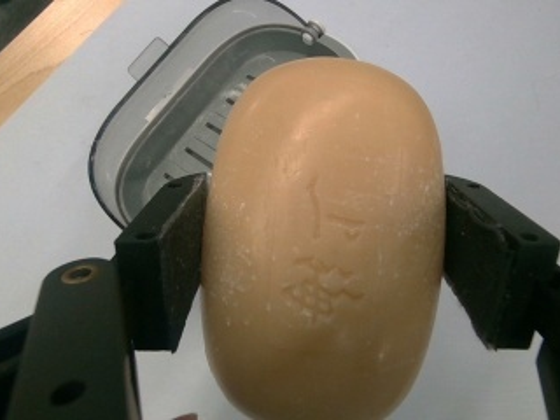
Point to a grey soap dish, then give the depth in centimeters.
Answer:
(189,132), 19.3 centimeters

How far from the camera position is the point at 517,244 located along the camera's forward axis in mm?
70

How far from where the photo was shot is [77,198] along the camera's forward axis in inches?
8.70

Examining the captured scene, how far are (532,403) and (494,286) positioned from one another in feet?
0.493

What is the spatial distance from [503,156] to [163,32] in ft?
0.705

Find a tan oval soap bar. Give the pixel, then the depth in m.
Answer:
(322,237), 0.077 m

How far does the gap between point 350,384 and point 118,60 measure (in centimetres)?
23.6

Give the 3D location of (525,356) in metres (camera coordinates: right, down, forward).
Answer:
(0.121, 0.072, 0.181)

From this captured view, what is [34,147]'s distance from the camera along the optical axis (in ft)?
0.757

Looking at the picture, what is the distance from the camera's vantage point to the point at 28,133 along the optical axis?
0.765 feet

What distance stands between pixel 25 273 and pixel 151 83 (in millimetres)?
132

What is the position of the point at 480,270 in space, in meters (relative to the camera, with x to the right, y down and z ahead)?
(0.043, 0.013, 0.080)

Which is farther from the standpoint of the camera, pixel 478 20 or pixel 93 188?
pixel 478 20

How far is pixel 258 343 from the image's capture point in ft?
0.256

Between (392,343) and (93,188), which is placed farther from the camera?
(93,188)

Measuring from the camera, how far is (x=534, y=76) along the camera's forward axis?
209mm

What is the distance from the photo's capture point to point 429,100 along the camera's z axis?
0.696ft

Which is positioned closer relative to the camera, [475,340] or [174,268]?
[174,268]

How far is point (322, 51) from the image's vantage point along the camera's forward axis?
179 mm
